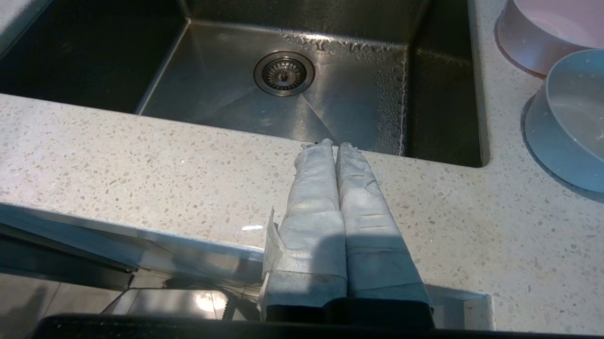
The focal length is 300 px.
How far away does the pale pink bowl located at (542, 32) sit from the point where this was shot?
Approx. 0.282 m
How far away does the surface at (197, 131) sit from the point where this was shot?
Approx. 0.243 m
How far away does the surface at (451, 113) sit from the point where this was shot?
Approx. 0.337 m
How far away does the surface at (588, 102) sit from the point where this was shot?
Approx. 0.263 m
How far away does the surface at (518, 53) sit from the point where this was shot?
Approx. 0.294 m
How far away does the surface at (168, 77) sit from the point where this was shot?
Approx. 0.562 m
